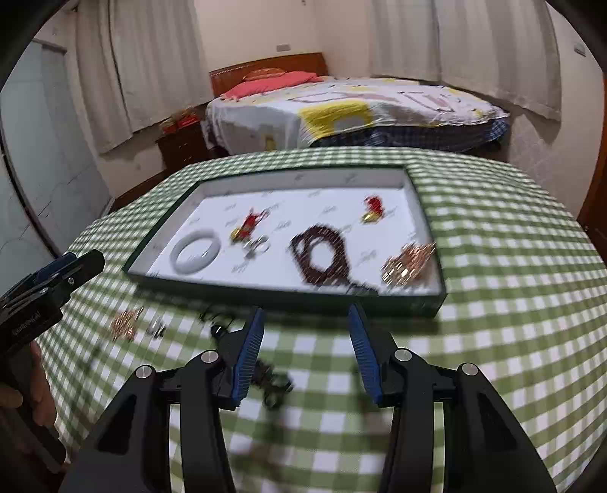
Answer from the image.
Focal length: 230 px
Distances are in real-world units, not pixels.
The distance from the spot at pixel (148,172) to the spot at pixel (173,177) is 210.5cm.
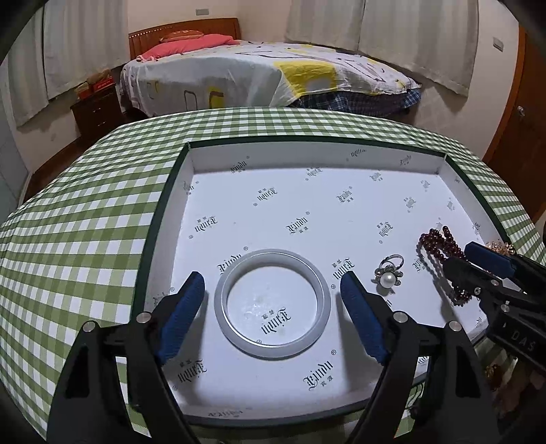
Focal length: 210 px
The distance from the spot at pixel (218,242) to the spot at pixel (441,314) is 18.3cm.
